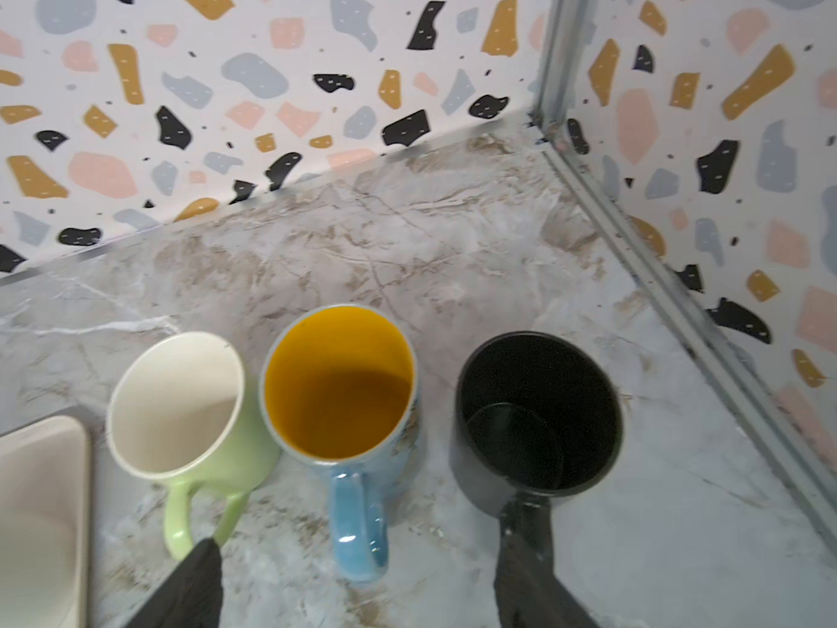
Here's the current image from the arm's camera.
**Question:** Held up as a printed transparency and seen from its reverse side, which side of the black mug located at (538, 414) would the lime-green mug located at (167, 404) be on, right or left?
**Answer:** Right.

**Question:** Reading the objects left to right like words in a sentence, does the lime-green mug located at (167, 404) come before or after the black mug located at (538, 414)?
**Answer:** Before.

